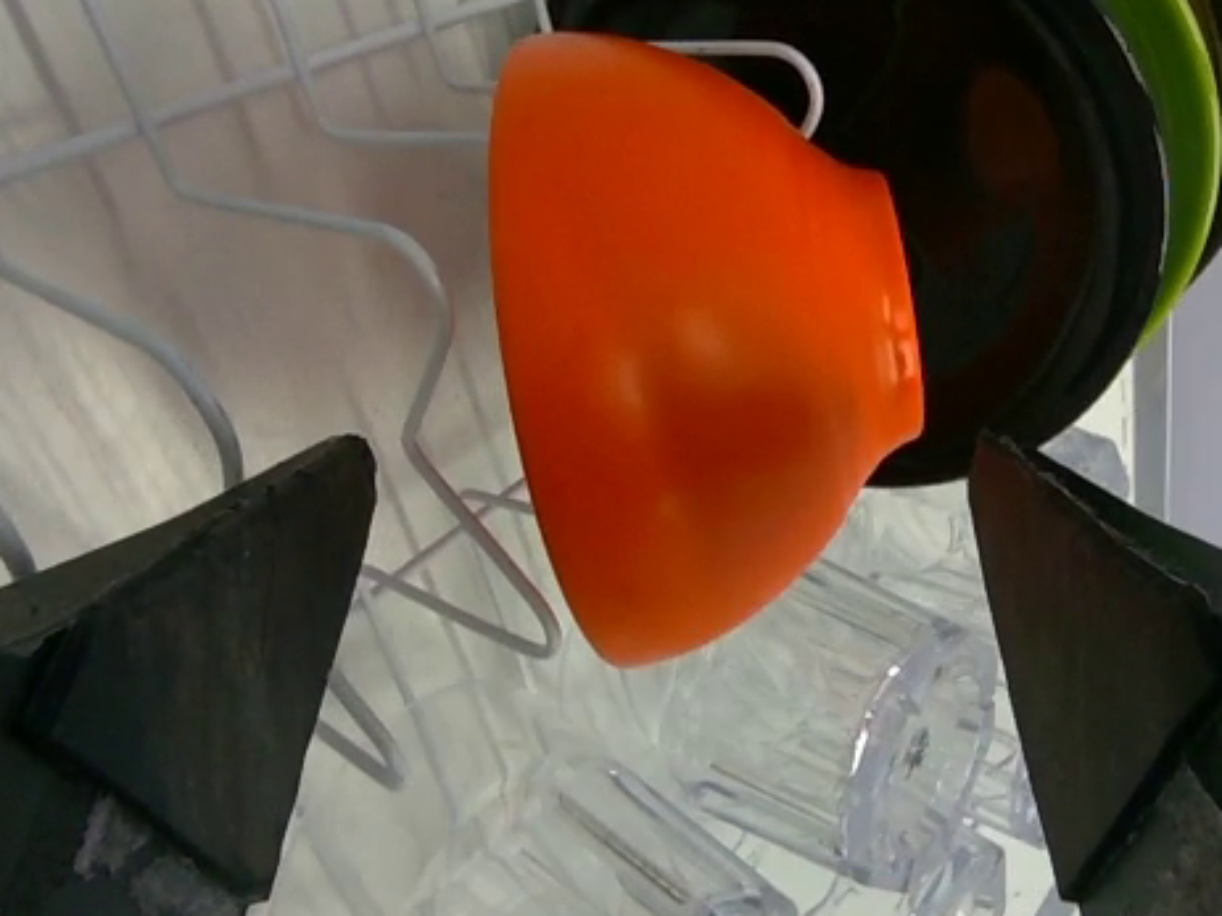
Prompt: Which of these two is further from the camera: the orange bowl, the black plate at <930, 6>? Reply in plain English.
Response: Ranking the orange bowl and the black plate at <930, 6> by depth, the farther comes out as the black plate.

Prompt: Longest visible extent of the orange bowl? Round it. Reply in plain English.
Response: The true length of the orange bowl, not its pixel size, is 0.09 m.

